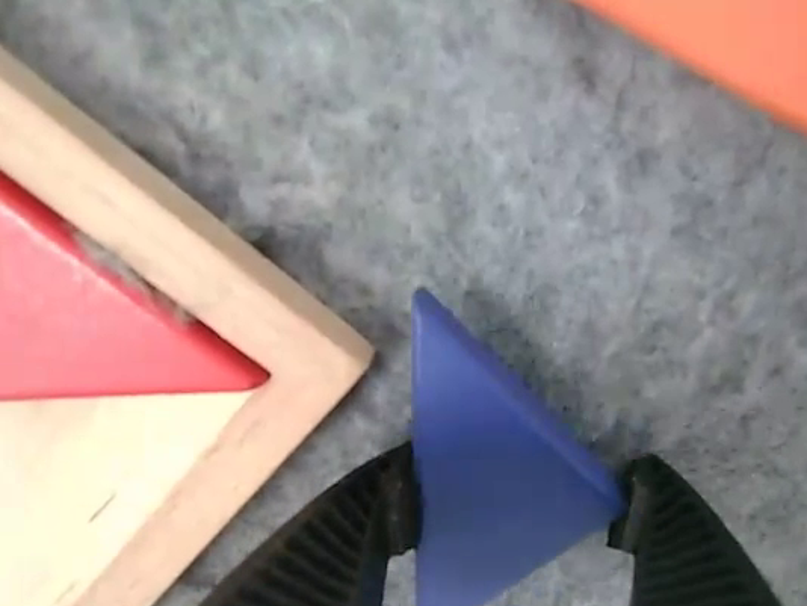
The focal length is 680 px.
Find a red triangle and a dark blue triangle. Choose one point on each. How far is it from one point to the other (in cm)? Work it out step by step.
Red triangle: pixel (82, 333), depth ≈ 10.9 cm
Dark blue triangle: pixel (516, 491), depth ≈ 11.9 cm
Offset across the image ≈ 7.4 cm
Depth offset = 11.9 − 10.9 = 1.0 cm
Total distance = √(offset across the image² + depth offset²) = √(7.4² + 1.0²) = 7.5 cm
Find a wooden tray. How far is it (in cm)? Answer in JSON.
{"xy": [118, 487], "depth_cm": 12.7}
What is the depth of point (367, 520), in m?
0.108
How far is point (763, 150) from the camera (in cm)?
10.7
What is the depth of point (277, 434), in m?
0.119
